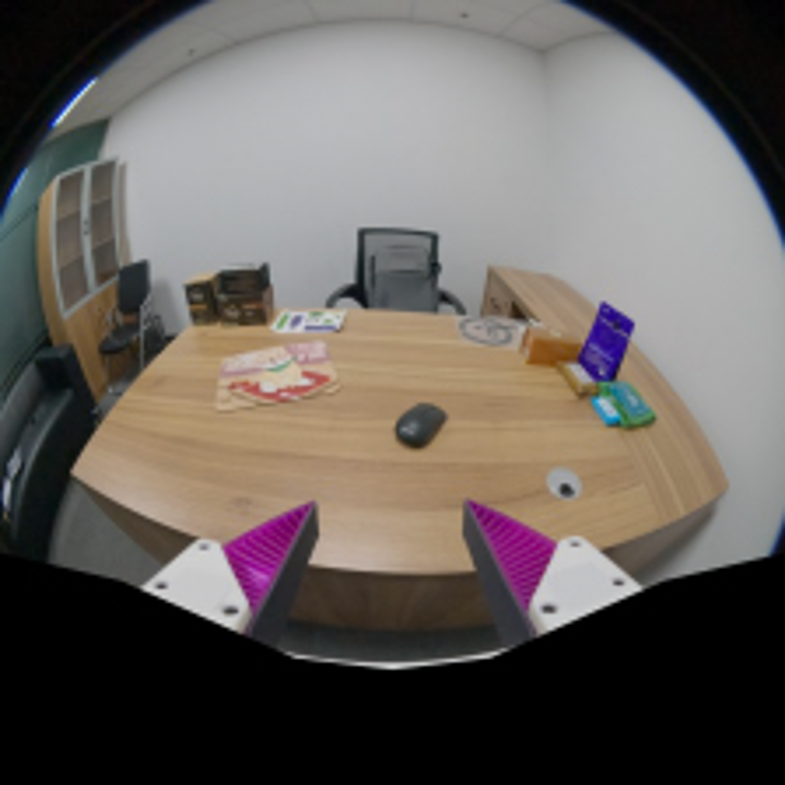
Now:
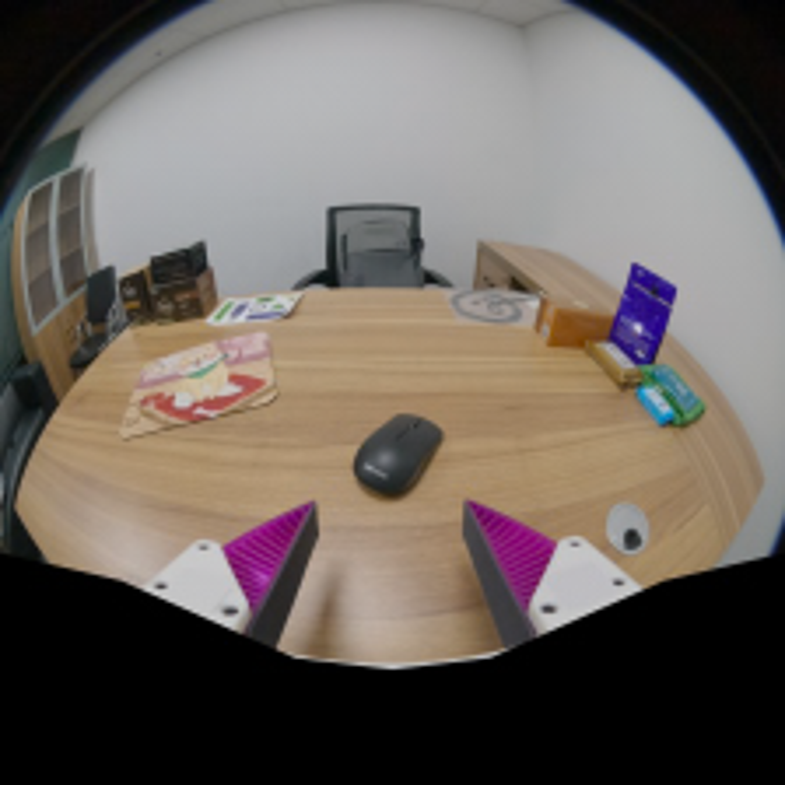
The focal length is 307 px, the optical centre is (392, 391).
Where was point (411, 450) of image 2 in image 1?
[428, 422]
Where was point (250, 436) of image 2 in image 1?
[326, 411]
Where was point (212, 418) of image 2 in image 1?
[295, 400]
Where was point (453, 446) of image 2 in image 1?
[453, 423]
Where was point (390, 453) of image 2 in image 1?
[417, 422]
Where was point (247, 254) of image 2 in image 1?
[279, 262]
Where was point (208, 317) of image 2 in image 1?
[271, 324]
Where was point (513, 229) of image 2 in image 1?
[521, 253]
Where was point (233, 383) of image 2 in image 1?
[306, 377]
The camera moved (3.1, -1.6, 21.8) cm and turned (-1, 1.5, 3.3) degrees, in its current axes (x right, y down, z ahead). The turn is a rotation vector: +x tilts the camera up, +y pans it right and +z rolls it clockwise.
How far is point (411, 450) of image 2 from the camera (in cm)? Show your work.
In image 1: (428, 422)
Lens distortion: small
With the camera's turn undone = (428, 422) rotated by (1, -1.5, -3.3) degrees = (421, 415)
Shift in y = 415 - 450 = -35 px
Pixels from centre = 415 - 391 = 24 px
Depth = (focal length × move down - pixels from centre × move ahead) / shift = (307 × (-1.6) - 24 × 21.8) / (-35) = (-491.2 - 523.2) / (-35) = -1014.4 / (-35) = 29.0 cm
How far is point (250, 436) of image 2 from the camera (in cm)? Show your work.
In image 1: (326, 411)
Lens distortion: too large to triangulate
Estimated depth ≈ 32.3 cm
